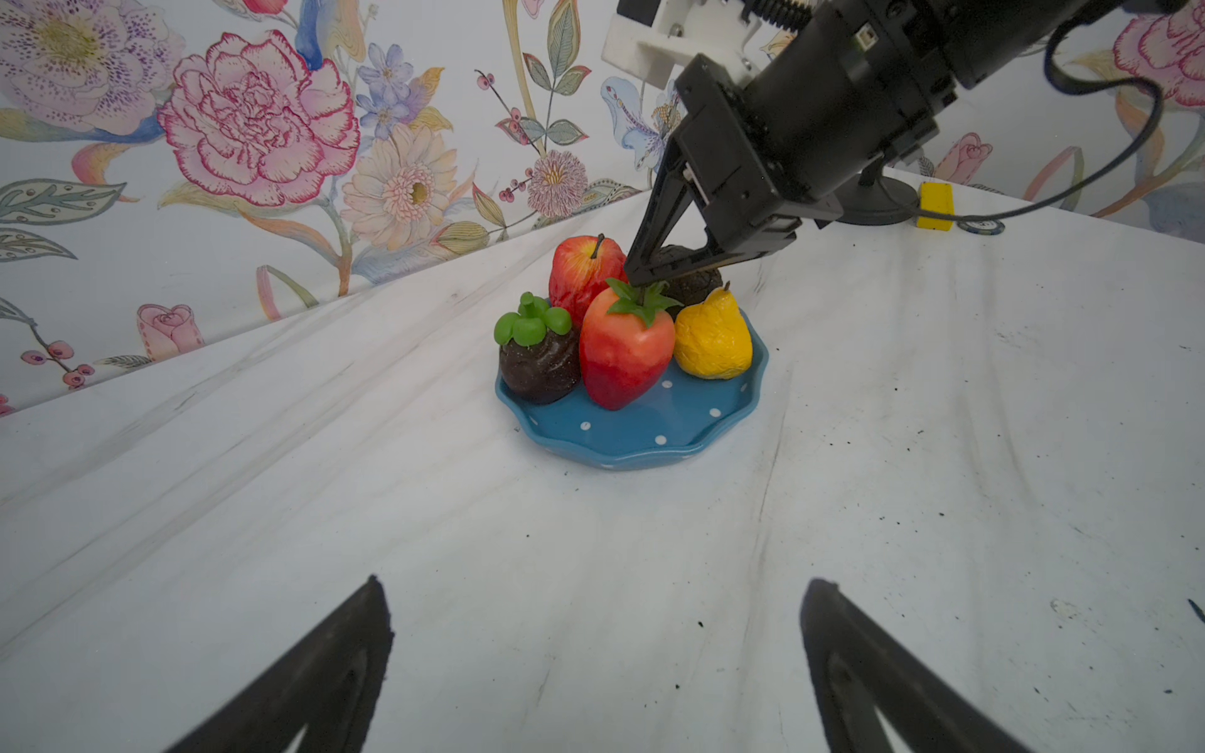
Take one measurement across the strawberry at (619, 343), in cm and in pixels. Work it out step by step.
Real size ~ 5.8 cm
Edges: (580, 338), (673, 351)
Size in the image = sqrt((673 - 580)**2 + (351 - 338)**2) = 94 px
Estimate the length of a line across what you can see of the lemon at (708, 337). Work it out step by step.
Real size ~ 5.2 cm
Edges: (694, 304), (728, 379)
Size in the image = sqrt((728 - 694)**2 + (379 - 304)**2) = 82 px
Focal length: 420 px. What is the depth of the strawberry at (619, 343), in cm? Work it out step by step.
Depth = focal length * real size / size in the image = 420 * 5.8 / 94 = 25.9 cm
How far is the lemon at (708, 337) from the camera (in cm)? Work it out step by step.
Depth = focal length * real size / size in the image = 420 * 5.2 / 82 = 26.6 cm
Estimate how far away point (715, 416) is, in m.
0.278
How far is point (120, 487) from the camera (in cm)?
29.2
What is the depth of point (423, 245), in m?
0.514
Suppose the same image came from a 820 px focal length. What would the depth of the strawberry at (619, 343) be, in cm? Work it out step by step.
Depth = focal length * real size / size in the image = 820 * 5.8 / 94 = 50.6 cm
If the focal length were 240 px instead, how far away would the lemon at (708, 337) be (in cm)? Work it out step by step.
Depth = focal length * real size / size in the image = 240 * 5.2 / 82 = 15.2 cm
